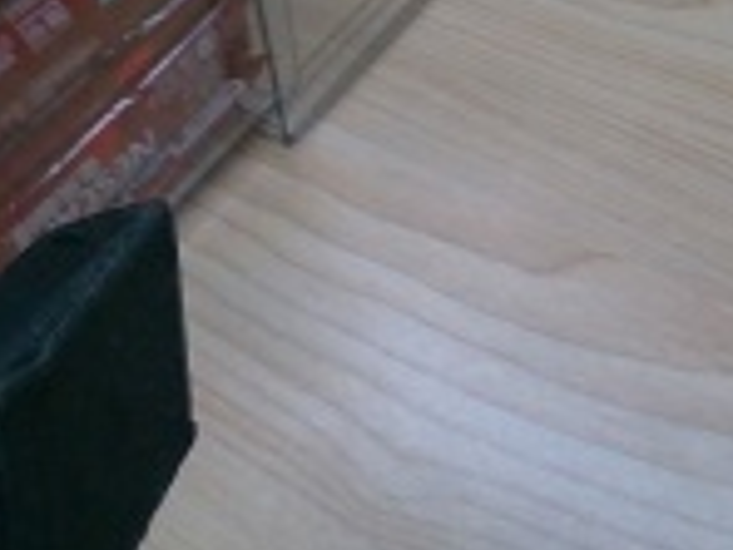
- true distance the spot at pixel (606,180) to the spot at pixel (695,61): 0.050 meters
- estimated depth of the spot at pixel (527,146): 0.264 meters
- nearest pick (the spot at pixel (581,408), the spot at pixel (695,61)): The spot at pixel (581,408)
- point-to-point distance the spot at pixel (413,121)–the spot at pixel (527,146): 0.030 meters
